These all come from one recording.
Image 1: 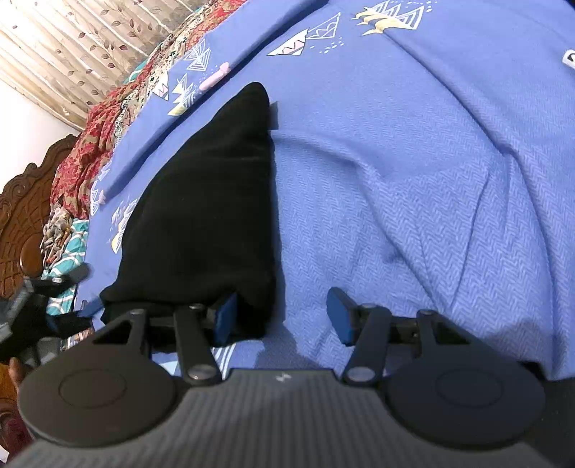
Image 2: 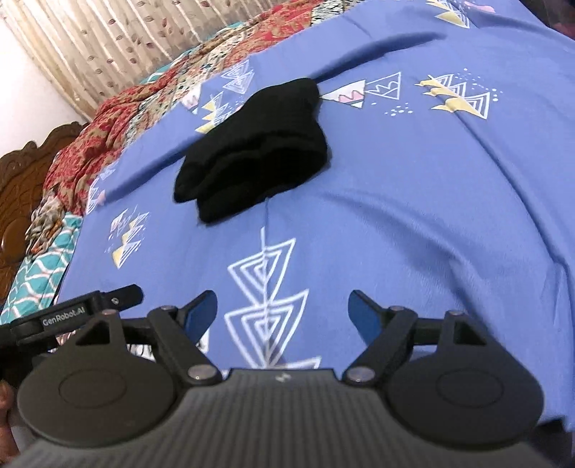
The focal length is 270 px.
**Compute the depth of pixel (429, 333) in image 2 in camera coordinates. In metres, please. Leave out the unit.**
0.082

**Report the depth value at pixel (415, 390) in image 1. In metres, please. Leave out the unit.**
0.047

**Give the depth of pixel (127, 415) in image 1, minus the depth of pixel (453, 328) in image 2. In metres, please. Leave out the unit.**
-0.036

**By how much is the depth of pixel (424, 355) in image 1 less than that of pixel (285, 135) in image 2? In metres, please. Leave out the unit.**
0.204

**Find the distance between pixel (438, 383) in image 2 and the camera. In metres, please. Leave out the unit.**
0.048

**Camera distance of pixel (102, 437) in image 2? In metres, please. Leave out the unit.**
0.032

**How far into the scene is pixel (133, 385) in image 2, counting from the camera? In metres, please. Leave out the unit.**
0.048

